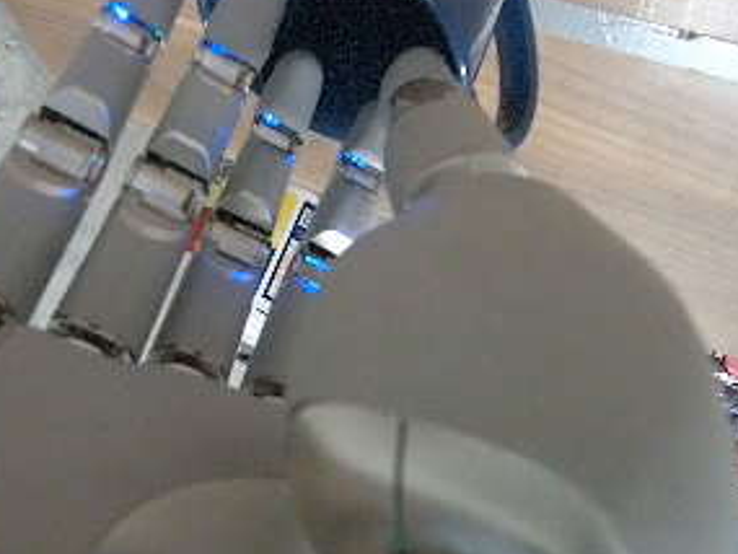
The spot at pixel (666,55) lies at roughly 25 centimetres from the camera.
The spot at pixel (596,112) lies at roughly 30 centimetres from the camera.
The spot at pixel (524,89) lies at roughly 21 centimetres from the camera.
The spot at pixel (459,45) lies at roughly 14 centimetres from the camera.
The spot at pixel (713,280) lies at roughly 39 centimetres from the camera.
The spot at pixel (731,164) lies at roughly 30 centimetres from the camera.
